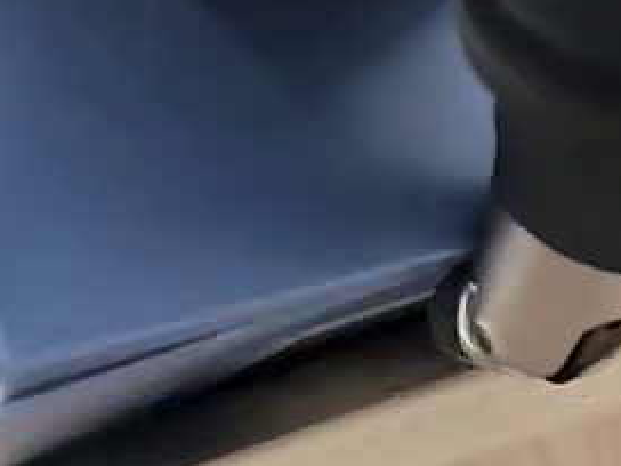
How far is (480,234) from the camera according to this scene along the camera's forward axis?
9.0 cm

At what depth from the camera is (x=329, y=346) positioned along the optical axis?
0.633 feet

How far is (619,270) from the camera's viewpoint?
0.077 meters

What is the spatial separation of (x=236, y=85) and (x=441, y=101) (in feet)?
0.103

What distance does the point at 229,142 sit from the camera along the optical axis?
0.312 feet

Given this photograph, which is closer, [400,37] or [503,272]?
[503,272]

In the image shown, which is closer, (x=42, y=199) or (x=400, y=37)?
(x=42, y=199)

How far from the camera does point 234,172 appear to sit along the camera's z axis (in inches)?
3.67

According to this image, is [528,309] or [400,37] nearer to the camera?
[528,309]

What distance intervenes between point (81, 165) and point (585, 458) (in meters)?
0.450

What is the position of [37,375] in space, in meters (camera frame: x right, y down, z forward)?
(-0.031, 0.016, 0.081)

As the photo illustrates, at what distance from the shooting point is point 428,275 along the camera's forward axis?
0.315ft

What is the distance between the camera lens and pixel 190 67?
100 mm

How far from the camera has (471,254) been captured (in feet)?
0.311

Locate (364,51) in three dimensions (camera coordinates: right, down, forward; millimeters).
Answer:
(8, -28, 111)

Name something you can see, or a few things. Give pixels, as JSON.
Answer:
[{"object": "folder", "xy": [220, 145]}]

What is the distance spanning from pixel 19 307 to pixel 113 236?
0.043ft

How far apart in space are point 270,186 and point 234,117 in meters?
0.011
